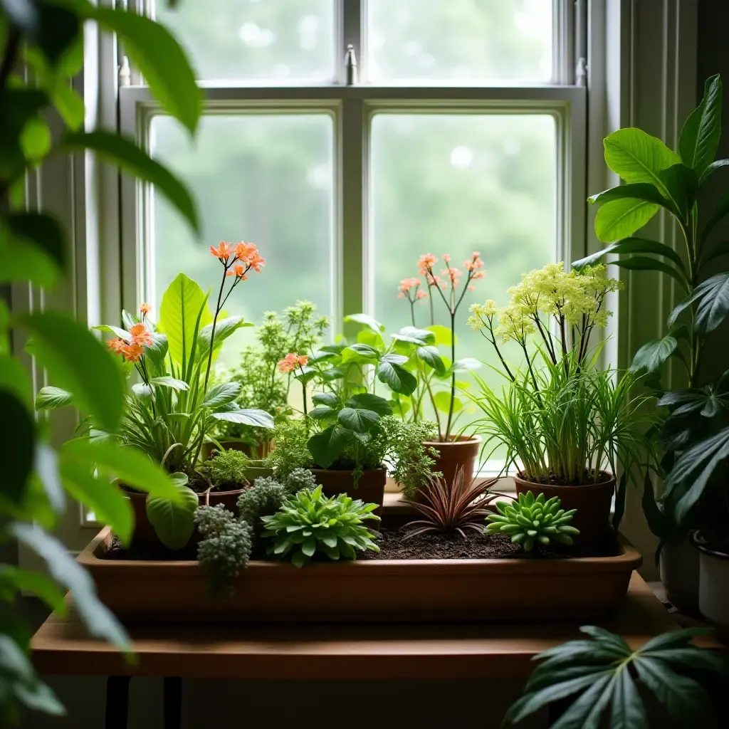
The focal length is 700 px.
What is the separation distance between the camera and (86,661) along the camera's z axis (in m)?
1.09

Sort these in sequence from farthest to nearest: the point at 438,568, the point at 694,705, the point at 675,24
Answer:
the point at 675,24 > the point at 438,568 > the point at 694,705

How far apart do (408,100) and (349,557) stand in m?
1.06

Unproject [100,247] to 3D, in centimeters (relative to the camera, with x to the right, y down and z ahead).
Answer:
(-63, -28, 166)

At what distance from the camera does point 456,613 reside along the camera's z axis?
1222 millimetres

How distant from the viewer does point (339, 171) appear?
1.68m

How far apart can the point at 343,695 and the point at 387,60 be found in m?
1.50

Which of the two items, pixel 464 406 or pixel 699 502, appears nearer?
pixel 699 502

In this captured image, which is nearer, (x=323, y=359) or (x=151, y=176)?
(x=151, y=176)

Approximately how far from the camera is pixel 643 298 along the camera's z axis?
1.54m

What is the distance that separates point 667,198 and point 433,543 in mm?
799

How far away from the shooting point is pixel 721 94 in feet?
4.24

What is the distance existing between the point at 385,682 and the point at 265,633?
565 millimetres

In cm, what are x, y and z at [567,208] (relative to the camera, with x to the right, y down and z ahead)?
(49, -37, 169)

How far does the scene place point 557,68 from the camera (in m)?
1.70

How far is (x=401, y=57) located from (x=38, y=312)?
138cm

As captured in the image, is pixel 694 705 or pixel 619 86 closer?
pixel 694 705

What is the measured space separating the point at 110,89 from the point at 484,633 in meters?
1.43

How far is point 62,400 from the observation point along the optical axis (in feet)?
4.24

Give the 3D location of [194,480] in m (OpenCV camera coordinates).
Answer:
(-0.34, 0.23, 1.39)

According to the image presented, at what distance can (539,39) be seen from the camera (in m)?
1.69

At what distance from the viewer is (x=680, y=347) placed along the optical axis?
150cm

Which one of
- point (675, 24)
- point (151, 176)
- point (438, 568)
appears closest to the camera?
point (151, 176)
